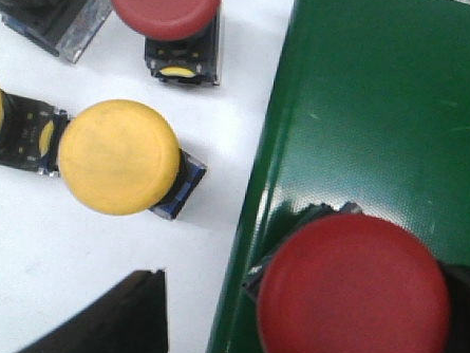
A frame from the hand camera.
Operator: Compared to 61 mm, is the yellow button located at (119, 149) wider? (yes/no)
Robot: No.
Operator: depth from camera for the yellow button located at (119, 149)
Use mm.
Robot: 169 mm.
